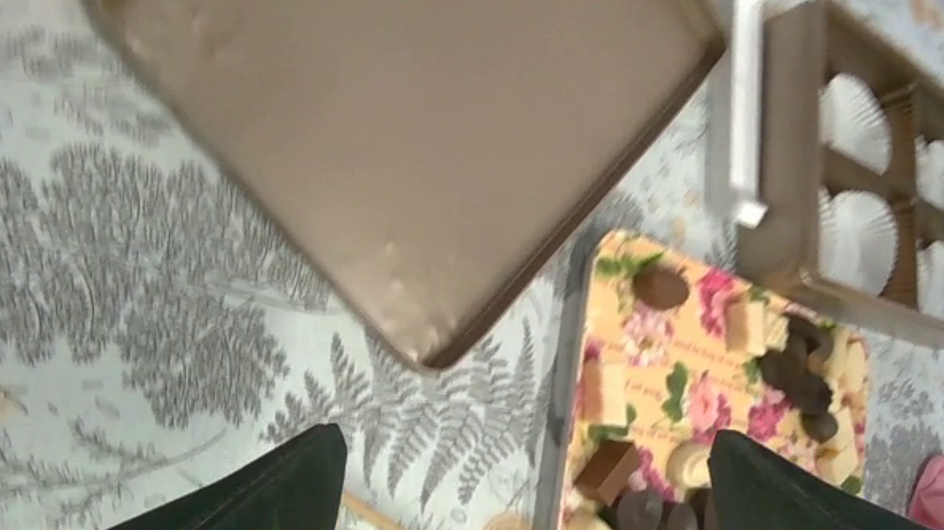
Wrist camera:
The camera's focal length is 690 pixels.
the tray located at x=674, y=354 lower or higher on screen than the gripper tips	Higher.
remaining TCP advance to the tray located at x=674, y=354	19.0 cm.
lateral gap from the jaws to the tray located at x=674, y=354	8.4 cm right.
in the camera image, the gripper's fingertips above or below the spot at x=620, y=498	Above.
